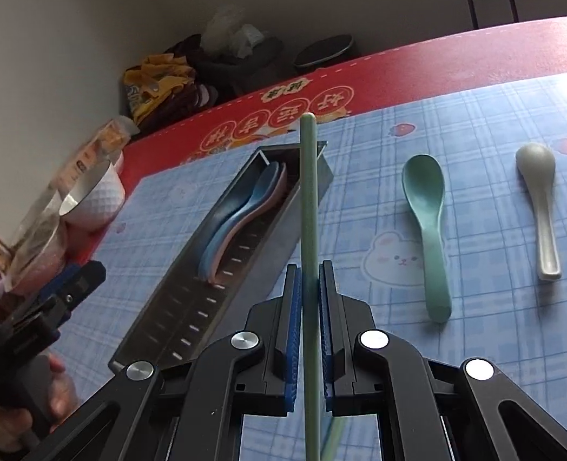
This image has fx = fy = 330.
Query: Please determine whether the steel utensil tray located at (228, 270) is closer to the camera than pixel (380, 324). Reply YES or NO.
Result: NO
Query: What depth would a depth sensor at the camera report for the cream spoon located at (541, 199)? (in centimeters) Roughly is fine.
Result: 20 cm
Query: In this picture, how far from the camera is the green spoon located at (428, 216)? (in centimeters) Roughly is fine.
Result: 24 cm
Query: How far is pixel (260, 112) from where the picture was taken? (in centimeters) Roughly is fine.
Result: 56 cm
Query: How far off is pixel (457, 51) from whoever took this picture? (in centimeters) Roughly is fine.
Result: 40 cm
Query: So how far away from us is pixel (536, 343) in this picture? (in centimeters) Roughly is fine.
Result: 15 cm
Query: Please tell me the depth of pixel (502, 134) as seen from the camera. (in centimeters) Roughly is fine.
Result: 26 cm
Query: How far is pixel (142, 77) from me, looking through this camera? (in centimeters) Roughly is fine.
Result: 102 cm
